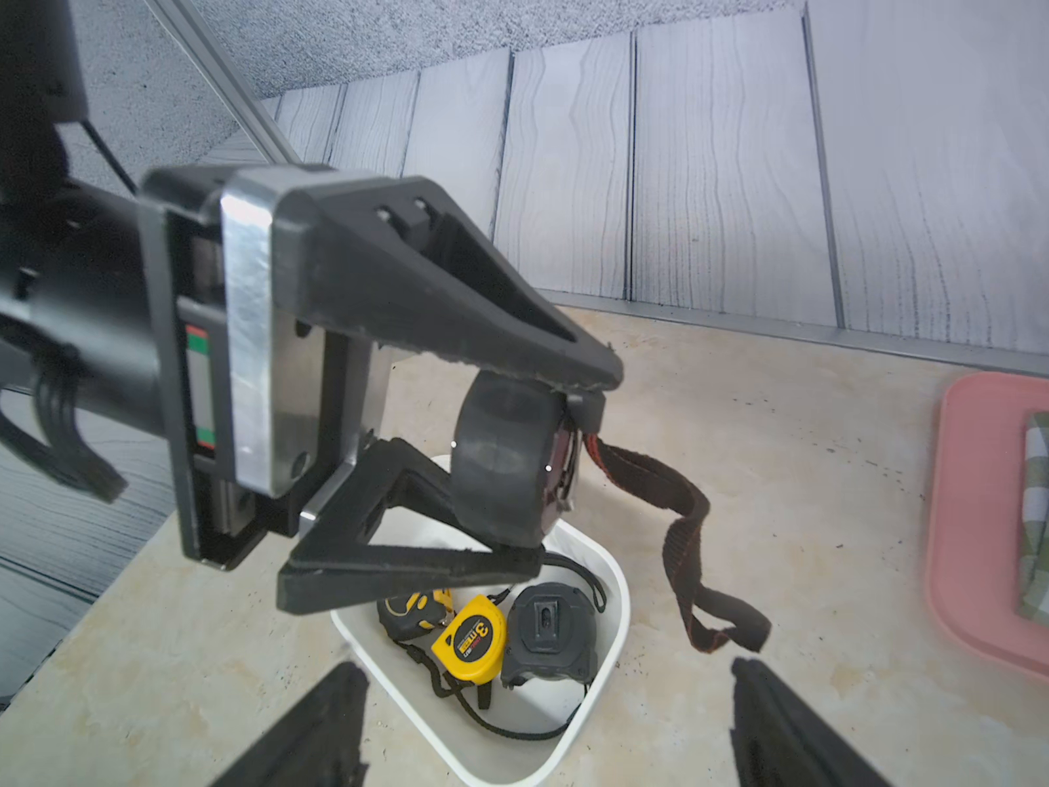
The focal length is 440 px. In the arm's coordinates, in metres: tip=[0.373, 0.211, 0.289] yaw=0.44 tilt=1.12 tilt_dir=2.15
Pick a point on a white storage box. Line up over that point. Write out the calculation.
White storage box: at (465, 747)
Going straight down, the gripper lands at: (665, 740)
Offset right in the image ≈ -0.127 m
Offset up in the image ≈ -0.005 m
Image right, in the arm's axes = (cos(yaw), sin(yaw)) = (cos(0.44), sin(0.44)) = (0.905, 0.426)
Image up, in the arm's axes = (-sin(yaw), cos(yaw)) = (-0.426, 0.905)
Move = offset right * image right + offset up * image up = -0.127 * (0.905, 0.426) + (-0.005) * (-0.426, 0.905) = (-0.113, -0.059) m
Goal = tip + move = (0.373, 0.211) + (-0.113, -0.059) = (0.260, 0.152) m
Distance to move = sqrt((-0.113)^2 + (-0.059)^2) = 0.127 m
Lined up before the move (within 0.02 m)? 0.127 >= 0.02, so no
